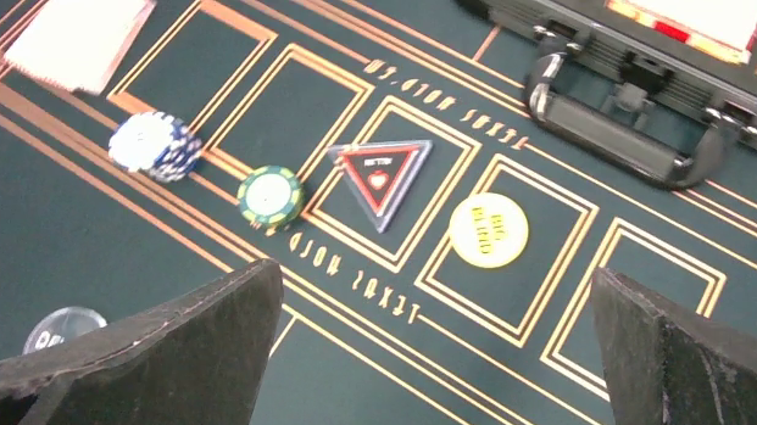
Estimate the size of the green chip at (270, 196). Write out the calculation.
Actual size ≈ 4.0 cm
Edge pixels: (242, 211), (298, 183)
Apparent size = sqrt((298 - 242)^2 + (211 - 183)^2) = 63 px
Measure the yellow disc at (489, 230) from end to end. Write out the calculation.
Actual size ≈ 5.1 cm
Edge pixels: (450, 230), (528, 230)
Apparent size = 528 - 450 = 78 px
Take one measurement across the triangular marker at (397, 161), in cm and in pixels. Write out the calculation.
Actual size ≈ 6.3 cm
Edge pixels: (353, 191), (429, 141)
Apparent size = sqrt((429 - 353)^2 + (191 - 141)^2) = 91 px
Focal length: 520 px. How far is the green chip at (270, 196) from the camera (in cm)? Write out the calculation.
Distance = focal length * actual size / apparent size = 520 * 4.0 / 63 = 33.0 cm
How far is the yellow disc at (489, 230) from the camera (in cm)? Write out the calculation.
Distance = focal length * actual size / apparent size = 520 * 5.1 / 78 = 34.0 cm
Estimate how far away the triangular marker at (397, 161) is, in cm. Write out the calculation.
Distance = focal length * actual size / apparent size = 520 * 6.3 / 91 = 36.0 cm
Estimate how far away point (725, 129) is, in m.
0.324
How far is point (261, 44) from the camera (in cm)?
40.1
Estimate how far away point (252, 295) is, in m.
0.129
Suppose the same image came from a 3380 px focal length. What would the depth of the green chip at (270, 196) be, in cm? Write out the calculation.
Distance = focal length * actual size / apparent size = 3380 * 4.0 / 63 = 214.6 cm
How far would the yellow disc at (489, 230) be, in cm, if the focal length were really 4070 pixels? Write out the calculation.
Distance = focal length * actual size / apparent size = 4070 * 5.1 / 78 = 266.1 cm
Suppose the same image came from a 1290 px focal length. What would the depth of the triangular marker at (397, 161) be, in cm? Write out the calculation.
Distance = focal length * actual size / apparent size = 1290 * 6.3 / 91 = 89.3 cm
